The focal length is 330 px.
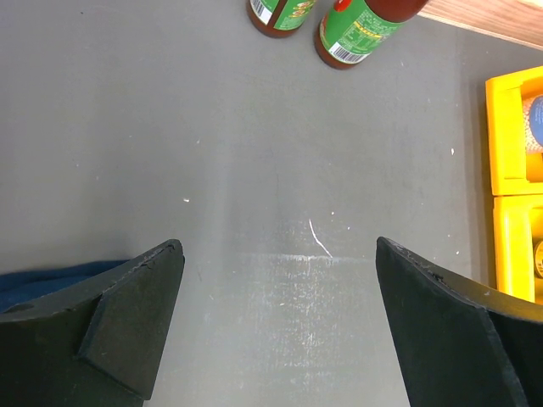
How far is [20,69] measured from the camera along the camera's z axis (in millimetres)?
239

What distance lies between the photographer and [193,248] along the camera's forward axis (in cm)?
26.7

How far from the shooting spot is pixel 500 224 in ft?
1.070

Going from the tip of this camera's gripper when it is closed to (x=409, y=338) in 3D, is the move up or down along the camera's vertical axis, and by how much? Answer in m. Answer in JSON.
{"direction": "down", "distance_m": 0.026}

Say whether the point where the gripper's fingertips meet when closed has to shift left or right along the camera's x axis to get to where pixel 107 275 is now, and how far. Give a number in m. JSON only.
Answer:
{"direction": "left", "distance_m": 0.053}

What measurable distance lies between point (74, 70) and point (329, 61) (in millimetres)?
213

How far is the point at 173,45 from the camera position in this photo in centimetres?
27.2

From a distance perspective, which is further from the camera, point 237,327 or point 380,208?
point 380,208

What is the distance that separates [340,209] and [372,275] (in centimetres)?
7.1

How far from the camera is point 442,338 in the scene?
0.087 m

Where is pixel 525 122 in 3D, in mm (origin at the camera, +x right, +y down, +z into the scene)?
(250, -82, 328)

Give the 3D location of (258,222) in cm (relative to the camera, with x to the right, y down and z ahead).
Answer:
(-1.5, 1.6, 28.4)

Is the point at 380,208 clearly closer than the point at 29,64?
No

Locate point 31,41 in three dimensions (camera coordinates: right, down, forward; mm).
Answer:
(-181, -121, 243)

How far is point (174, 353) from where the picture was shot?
0.258 m

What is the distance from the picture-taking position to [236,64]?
287 millimetres

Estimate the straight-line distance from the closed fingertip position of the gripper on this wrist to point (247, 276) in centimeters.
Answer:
13.8

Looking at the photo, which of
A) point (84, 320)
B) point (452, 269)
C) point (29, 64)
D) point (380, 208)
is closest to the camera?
point (84, 320)

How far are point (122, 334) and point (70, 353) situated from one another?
0.023 m

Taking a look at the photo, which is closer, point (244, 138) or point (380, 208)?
point (244, 138)

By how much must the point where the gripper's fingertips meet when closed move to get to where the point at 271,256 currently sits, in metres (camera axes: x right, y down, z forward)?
(-0.005, 0.026, 0.137)

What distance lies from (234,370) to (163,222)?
0.440 feet

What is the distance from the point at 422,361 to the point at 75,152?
0.259m

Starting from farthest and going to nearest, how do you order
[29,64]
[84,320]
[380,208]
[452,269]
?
[452,269] > [380,208] > [29,64] > [84,320]

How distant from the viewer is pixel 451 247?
34.2 centimetres

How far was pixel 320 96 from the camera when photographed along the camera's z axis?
308mm
